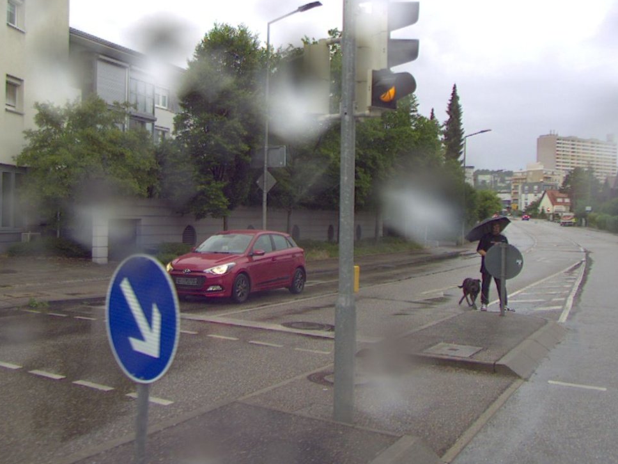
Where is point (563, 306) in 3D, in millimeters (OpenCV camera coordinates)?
(4978, 1421, 13741)

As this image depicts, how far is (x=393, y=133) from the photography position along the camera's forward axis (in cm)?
3207

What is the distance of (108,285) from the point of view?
3087 mm

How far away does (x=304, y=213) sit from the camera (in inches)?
1357

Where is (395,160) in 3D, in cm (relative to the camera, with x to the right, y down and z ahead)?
(455, -371, 3550)

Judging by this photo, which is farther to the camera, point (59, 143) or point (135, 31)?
point (59, 143)

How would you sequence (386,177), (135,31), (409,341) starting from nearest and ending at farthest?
(135,31)
(409,341)
(386,177)

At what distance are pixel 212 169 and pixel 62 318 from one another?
23.6 ft

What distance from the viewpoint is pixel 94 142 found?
63.4 feet

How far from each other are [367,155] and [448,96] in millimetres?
46439

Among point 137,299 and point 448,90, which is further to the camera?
point 448,90

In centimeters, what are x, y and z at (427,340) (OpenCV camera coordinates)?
(143, 130, 829)

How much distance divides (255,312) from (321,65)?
6689 millimetres

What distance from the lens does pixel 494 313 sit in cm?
1115

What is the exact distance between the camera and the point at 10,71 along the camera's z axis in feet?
64.6

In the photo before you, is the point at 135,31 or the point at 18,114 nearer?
the point at 135,31

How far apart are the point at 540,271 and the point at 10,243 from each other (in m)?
18.2

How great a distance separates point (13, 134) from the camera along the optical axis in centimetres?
1993

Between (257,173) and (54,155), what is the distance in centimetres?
844

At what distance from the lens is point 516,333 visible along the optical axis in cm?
910

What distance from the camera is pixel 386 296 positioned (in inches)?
575

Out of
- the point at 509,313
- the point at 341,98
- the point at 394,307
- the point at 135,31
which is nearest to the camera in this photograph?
the point at 135,31

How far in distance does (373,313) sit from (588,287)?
8373 millimetres
